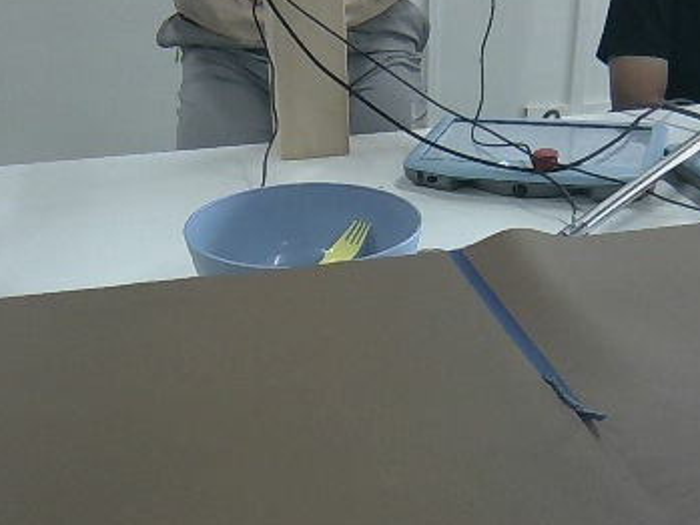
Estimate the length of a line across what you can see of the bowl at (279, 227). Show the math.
Real size ≈ 19.6 cm
Opposite edges: (185, 236), (418, 213)
Size in pixels = √((418 − 185)² + (236 − 213)²) = 234 px
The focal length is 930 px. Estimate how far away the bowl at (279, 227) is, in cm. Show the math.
Distance from the camera = focal length × real size ÷ size in pixels = 930 × 19.6 ÷ 234 = 77.9 cm
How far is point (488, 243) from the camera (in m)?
0.683
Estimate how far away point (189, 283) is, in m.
0.653
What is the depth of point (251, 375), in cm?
54.2
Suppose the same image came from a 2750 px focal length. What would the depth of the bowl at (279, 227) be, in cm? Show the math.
Distance from the camera = focal length × real size ÷ size in pixels = 2750 × 19.6 ÷ 234 = 230.3 cm
